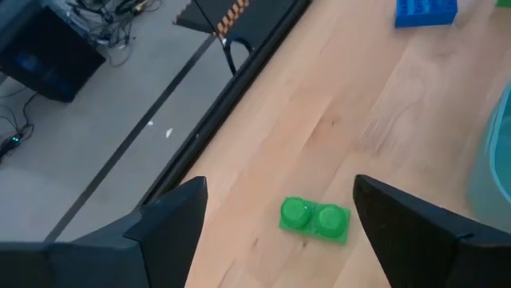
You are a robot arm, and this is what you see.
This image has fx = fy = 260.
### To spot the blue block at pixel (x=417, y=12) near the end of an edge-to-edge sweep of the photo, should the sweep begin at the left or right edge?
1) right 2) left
2)

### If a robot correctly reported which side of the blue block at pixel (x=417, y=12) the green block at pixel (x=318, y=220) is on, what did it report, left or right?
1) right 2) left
2)

